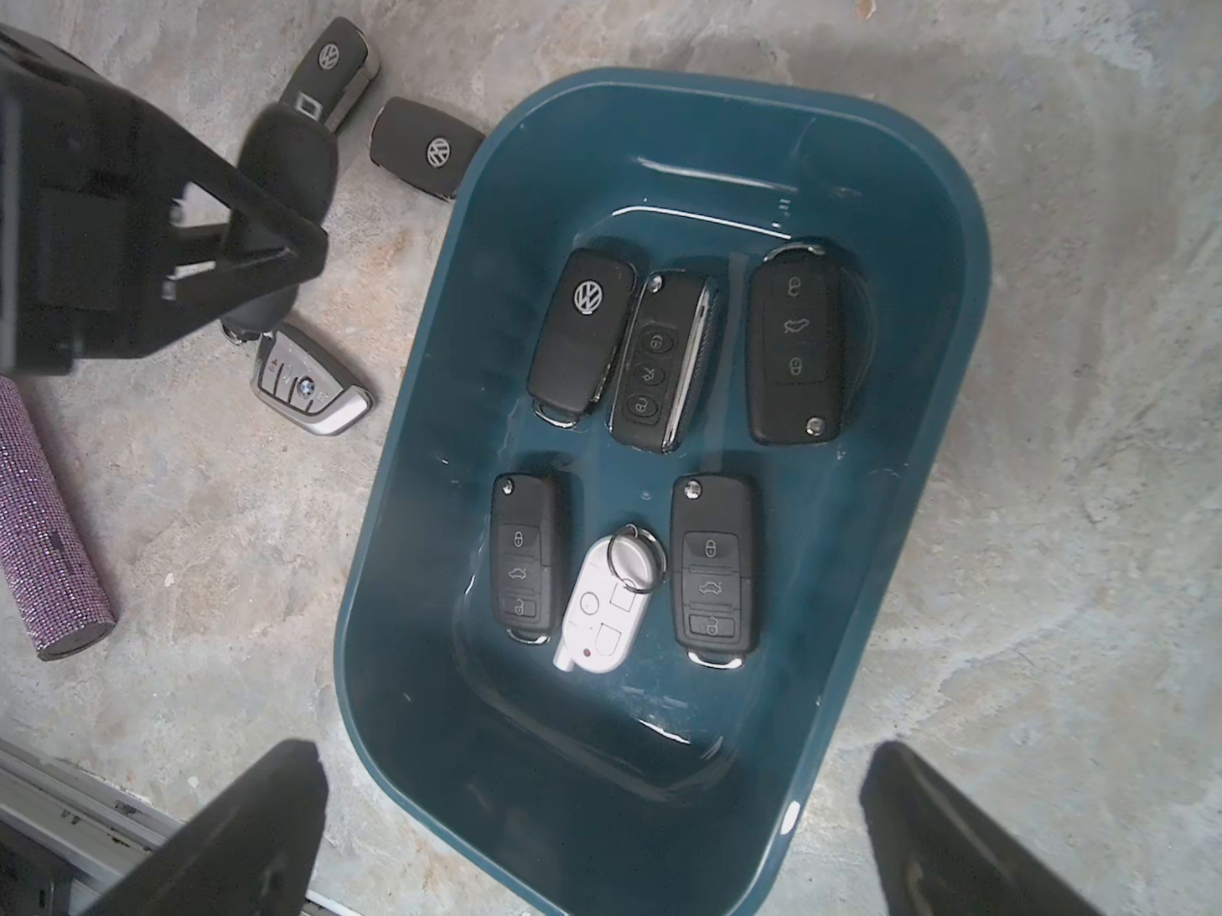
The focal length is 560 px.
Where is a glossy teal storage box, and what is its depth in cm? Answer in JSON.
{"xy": [619, 792], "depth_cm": 23.0}
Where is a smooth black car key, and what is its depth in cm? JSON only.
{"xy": [530, 515], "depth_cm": 23.9}
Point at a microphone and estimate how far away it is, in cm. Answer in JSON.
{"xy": [66, 613], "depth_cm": 34.1}
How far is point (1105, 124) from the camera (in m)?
0.191
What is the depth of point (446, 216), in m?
0.287
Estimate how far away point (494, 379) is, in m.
0.246
